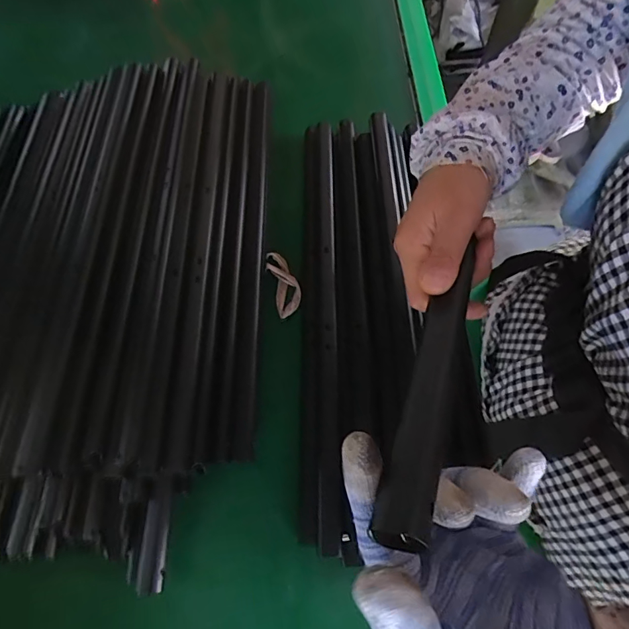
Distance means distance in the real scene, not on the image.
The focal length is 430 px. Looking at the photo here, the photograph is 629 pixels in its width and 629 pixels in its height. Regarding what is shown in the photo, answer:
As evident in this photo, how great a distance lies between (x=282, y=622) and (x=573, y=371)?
1.057ft

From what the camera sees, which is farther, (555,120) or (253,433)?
(253,433)

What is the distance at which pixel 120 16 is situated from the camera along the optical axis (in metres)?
0.87

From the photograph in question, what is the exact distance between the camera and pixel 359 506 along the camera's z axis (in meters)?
0.19

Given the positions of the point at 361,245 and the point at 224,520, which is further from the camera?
the point at 361,245

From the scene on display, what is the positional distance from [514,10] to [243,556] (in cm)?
125.9

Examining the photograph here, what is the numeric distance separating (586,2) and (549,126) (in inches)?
3.32

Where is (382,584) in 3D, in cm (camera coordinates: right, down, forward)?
(2.5, 9.8, 15.8)

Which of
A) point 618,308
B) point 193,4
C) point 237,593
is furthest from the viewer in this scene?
point 193,4

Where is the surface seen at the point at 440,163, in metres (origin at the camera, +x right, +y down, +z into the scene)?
(0.086, -0.103, 0.294)

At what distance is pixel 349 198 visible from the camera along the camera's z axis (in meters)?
0.53

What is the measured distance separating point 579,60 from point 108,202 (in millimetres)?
475

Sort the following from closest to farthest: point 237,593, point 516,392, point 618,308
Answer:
point 618,308 < point 516,392 < point 237,593

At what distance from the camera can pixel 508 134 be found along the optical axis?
0.916 ft

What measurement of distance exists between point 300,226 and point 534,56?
324 mm

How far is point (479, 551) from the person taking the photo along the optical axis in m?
0.20

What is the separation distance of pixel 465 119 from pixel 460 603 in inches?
10.63

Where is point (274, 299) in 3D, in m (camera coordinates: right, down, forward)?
(-0.047, -0.017, 0.508)

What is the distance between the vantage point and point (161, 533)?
0.38 m

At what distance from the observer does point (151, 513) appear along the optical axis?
385mm

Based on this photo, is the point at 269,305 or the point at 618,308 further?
the point at 269,305

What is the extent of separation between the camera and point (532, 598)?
186mm

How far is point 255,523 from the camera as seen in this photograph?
413mm
